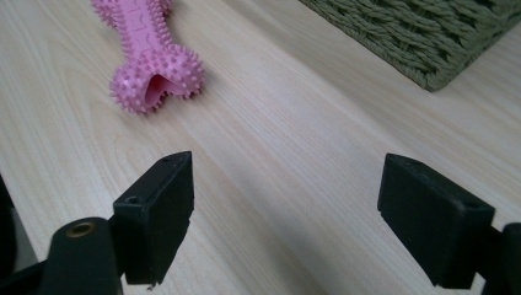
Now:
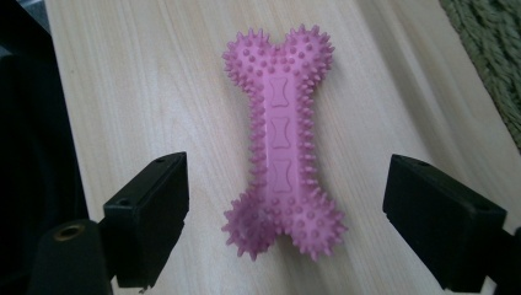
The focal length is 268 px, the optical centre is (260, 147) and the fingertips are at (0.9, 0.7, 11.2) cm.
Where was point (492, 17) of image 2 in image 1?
out of view
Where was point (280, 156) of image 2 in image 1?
[140, 33]
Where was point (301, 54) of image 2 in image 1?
out of view
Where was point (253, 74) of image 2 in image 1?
[112, 2]
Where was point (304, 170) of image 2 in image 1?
[160, 38]
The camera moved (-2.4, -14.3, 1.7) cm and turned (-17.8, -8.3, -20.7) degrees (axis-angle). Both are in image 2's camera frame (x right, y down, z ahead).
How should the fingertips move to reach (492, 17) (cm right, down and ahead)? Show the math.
Match in image 1: out of view, so can't triangulate
Depth: about 13.0 cm
Right of the camera = (x - centre x) * depth / focal length = (492 - 260) * 13.0 / 268 = 11.3 cm
Down from the camera = (y - centre y) * depth / focal length = (17 - 147) * 13.0 / 268 = -6.3 cm
Offset = (right, down, depth) - fingertips = (11.3, -6.3, 13.0) - (0.9, 0.7, 11.2) = (10.4, -7.0, 1.8) cm
Between the fingers? no
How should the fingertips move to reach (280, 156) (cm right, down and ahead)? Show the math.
Match in image 1: (140, 33)
Lens distortion: small
Corrected for the turn = (140, 33) rotated by (17.8, 8.3, 20.7) degrees = (234, -112)
Parallax in y = -112 - 156 = -268 px
Pixels from centre = -112 - 147 = -259 px
Depth = (focal length * move down - pixels from centre * move ahead) / parallax = (268 * (-14.3) - (-259) * 1.7) / (-268) = (-3832.4 - (-440.3)) / (-268) = -3392.1 / (-268) = 12.7 cm
Right of the camera = (x - centre x) * depth / focal length = (280 - 260) * 12.7 / 268 = 0.9 cm
Down from the camera = (y - centre y) * depth / focal length = (156 - 147) * 12.7 / 268 = 0.4 cm
Offset = (right, down, depth) - fingertips = (0.9, 0.4, 12.7) - (0.9, 0.7, 11.2) = (0.0, -0.3, 1.5) cm
Between the fingers? maybe
